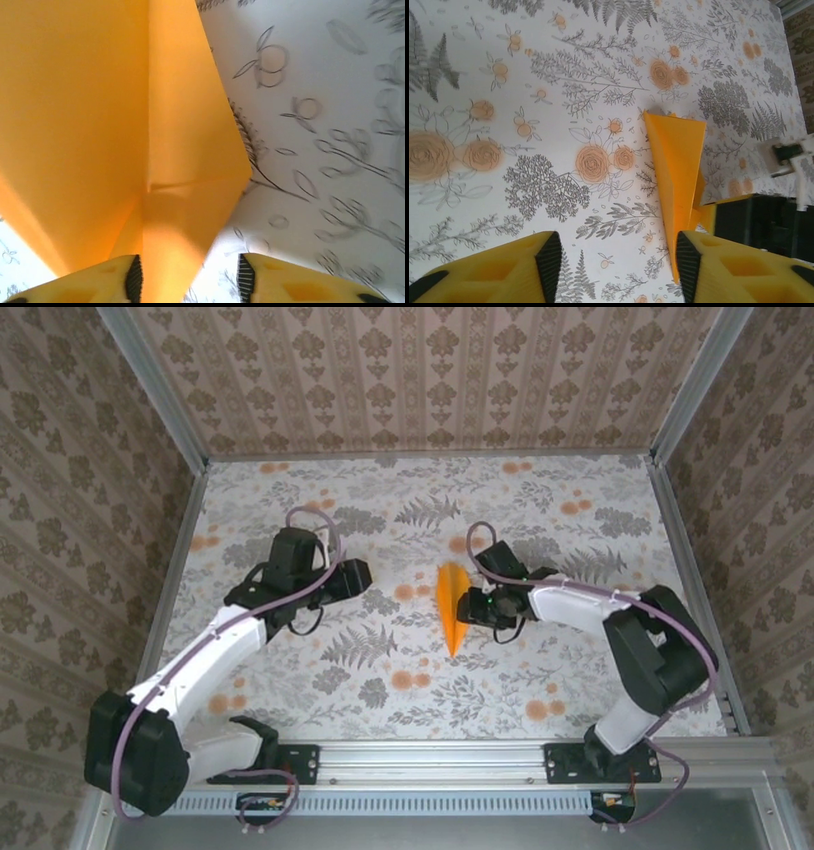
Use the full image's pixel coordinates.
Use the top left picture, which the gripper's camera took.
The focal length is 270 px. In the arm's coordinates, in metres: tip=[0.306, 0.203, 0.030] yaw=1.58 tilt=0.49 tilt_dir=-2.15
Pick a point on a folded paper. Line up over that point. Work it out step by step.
Folded paper: pixel (90, 123)
Spot straight below the gripper: (208, 243)
Error right in the picture ≈ -0.040 m
Error up in the picture ≈ 0.049 m
Picture right, in the arm's axes = (cos(yaw), sin(yaw)) = (cos(1.58), sin(1.58)) = (-0.009, 1.000)
Picture up, in the arm's axes = (-sin(yaw), cos(yaw)) = (-1.000, -0.009)
Move = error right × picture right + error up × picture up = -0.040 × (-0.009, 1.000) + 0.049 × (-1.000, -0.009) = (-0.049, -0.040) m
New position = tip + move = (0.306, 0.203) + (-0.049, -0.040) = (0.257, 0.163) m
Distance to move = √((-0.049)² + (-0.040)²) = 0.063 m
Lined up before the move (within 0.02 m)? 0.063 ≥ 0.02, so no
